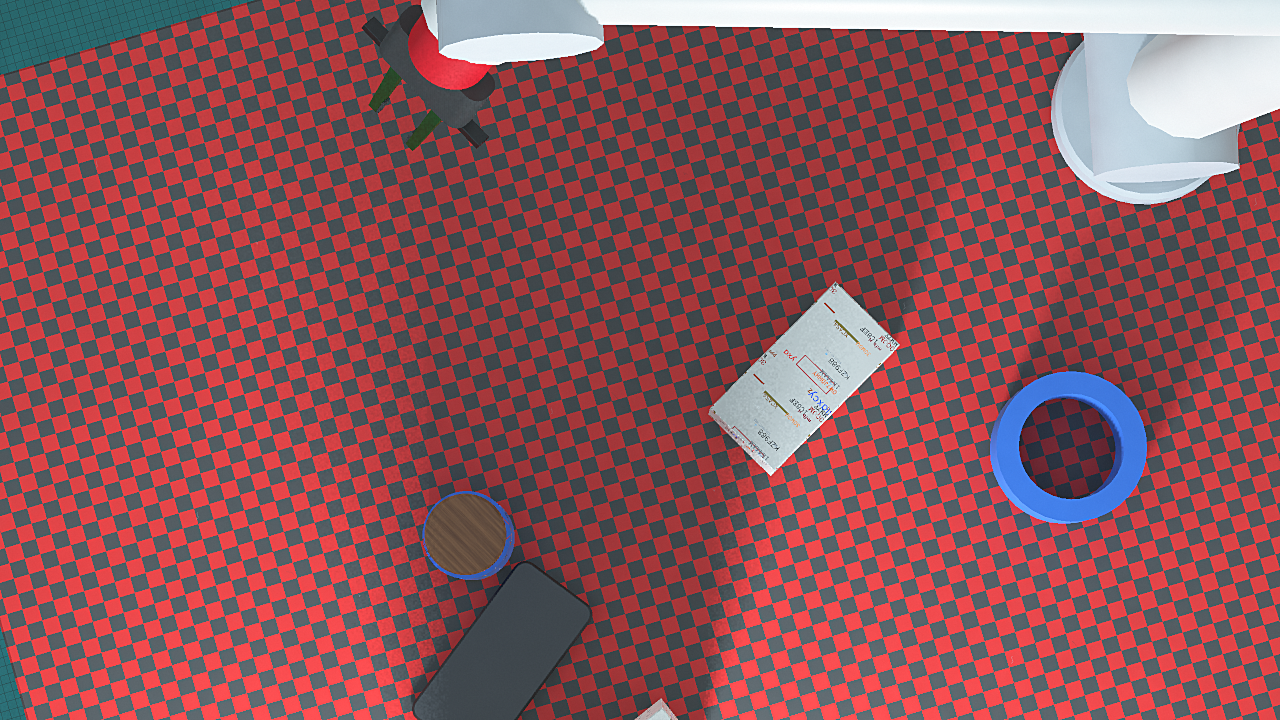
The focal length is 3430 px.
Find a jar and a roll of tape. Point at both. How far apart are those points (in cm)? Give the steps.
Jar: at (468, 535), depth ~ 240.4 cm
Roll of tape: at (1120, 427), depth ~ 246.6 cm
Offset in the image plane ~ 47.2 cm
Depth offset = 246.6 - 240.4 = 6.2 cm
Straight-line distance = sqrt(offset in the image plane**2 + depth offset**2) = sqrt(47.2**2 + 6.2**2) = 47.6 cm
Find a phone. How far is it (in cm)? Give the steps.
Position in the image: (506, 650)
Edges: (465, 634), (539, 689)
Size in pixels = sqrt((539 - 465)**2 + (689 - 634)**2) = 92 px
Actual size ~ 6.7 cm
Distance from the camera = focal length * actual size / size in pixels = 3430 * 6.7 / 92 = 249.8 cm
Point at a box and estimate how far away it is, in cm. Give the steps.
Position in the image: (803, 378)
Edges: (738, 443), (867, 314)
Size in pixels = sqrt((867 - 738)**2 + (443 - 314)**2) = 182 px
Actual size ~ 13.0 cm
Distance from the camera = focal length * actual size / size in pixels = 3430 * 13.0 / 182 = 245.0 cm
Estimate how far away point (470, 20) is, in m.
2.115
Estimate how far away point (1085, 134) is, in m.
2.495
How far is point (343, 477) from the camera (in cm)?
251.3
